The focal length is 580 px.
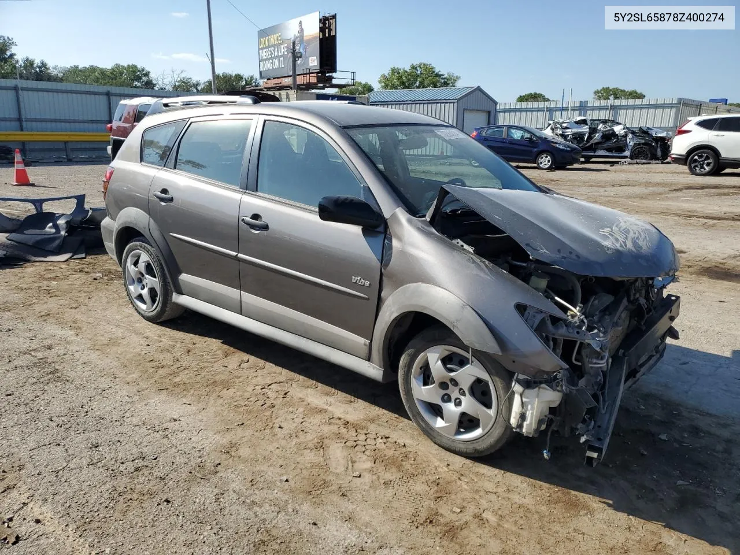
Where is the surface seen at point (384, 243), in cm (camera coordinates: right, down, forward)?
(8, -20, 334)

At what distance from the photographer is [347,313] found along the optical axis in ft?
11.6

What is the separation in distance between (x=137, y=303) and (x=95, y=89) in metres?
26.9

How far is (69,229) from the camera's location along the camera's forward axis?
7523mm

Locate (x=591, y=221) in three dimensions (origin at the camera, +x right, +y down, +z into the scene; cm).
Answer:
(128, -32, 337)

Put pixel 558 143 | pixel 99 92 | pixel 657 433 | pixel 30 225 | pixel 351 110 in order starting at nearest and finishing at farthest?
pixel 657 433
pixel 351 110
pixel 30 225
pixel 558 143
pixel 99 92

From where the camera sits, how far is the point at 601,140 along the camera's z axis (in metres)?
22.8

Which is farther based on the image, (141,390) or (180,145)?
(180,145)

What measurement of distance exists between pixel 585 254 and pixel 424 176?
1364mm

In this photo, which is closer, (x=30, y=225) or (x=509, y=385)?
(x=509, y=385)

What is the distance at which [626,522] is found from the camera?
2756mm

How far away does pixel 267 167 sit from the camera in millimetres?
4008

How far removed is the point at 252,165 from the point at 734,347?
4.07m

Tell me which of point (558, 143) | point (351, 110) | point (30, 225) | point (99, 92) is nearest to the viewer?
point (351, 110)

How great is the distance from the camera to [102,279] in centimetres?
642

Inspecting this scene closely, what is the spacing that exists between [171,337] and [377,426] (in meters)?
2.15

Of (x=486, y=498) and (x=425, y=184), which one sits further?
(x=425, y=184)

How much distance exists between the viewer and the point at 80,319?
517 centimetres

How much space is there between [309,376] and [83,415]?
1.45 metres

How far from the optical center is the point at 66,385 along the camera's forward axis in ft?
12.9

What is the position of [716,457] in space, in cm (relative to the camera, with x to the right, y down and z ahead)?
(194, 101, 328)

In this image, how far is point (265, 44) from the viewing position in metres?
43.0

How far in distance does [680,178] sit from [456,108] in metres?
17.8
